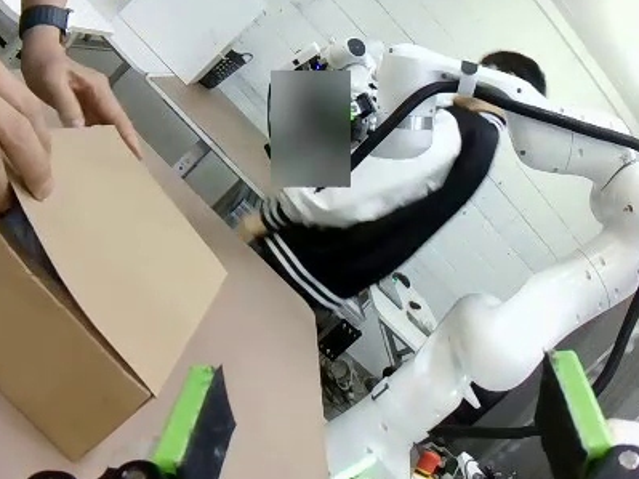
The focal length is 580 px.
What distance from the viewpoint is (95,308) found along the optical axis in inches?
12.37

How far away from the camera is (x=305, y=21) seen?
120.86 inches

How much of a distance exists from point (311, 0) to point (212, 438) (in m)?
3.207

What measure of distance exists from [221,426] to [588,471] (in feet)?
0.274

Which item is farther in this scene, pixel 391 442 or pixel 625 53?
pixel 625 53

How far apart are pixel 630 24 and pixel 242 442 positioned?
282.6 cm

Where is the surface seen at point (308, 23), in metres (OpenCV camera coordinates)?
(-0.068, -1.197, 3.071)

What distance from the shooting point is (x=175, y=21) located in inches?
78.72

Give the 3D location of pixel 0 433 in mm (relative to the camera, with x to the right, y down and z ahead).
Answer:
(-189, 118, 298)

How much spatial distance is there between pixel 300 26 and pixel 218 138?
1.473 meters

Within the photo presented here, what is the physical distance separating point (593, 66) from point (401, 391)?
3077 millimetres

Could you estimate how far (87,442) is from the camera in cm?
32.6

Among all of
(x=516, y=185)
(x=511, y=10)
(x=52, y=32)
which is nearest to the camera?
(x=52, y=32)

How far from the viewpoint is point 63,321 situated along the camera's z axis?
0.304 meters

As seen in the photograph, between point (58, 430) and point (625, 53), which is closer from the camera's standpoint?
point (58, 430)

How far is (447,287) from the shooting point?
12.171 ft

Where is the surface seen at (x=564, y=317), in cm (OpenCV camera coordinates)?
(36.8, 12.3, 81.9)

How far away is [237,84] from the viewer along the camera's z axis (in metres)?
3.142

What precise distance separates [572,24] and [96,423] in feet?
11.227

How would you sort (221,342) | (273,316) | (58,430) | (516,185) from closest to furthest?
(58,430), (221,342), (273,316), (516,185)

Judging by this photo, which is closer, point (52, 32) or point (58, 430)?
point (58, 430)

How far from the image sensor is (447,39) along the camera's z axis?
3.116 meters

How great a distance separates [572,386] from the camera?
0.120 m
